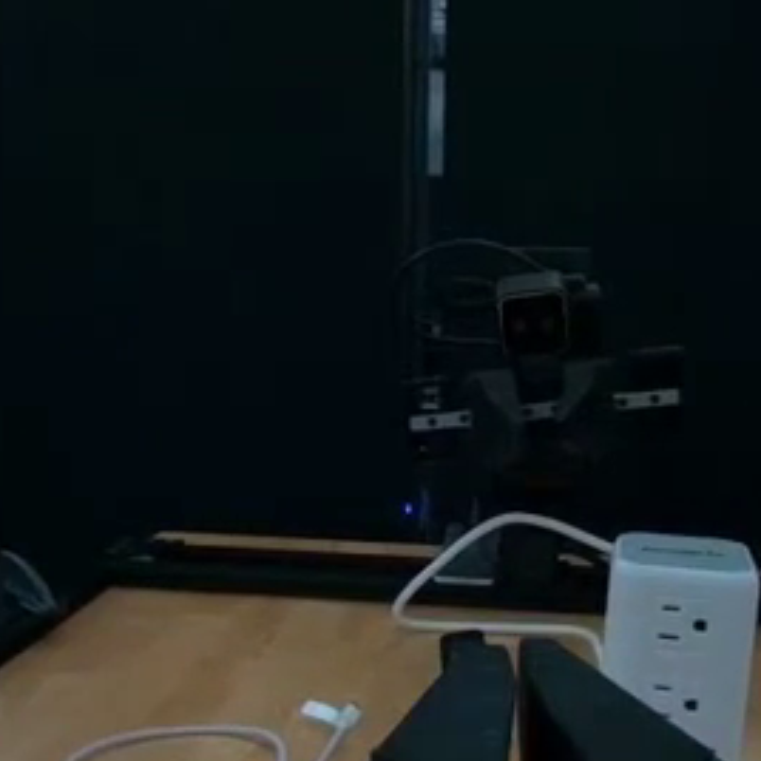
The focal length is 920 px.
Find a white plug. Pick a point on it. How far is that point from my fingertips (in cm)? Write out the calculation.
Where the fingertips would meet: at (503, 676), depth ≈ 11.0 cm
White plug: at (685, 577), depth ≈ 39.7 cm
Forward = object depth - fingertip depth = 39.7 - 11.0 = 28.7 cm
Right of the fingertips ≈ 10.5 cm
Down from the fingertips ≈ 0.8 cm
Total distance = √(forward² + right² + down²) = √(28.7² + 10.5² + 0.8²) = 30.6 cm
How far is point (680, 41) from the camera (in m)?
1.10
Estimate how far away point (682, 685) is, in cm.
40.5
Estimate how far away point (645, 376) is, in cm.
59.5
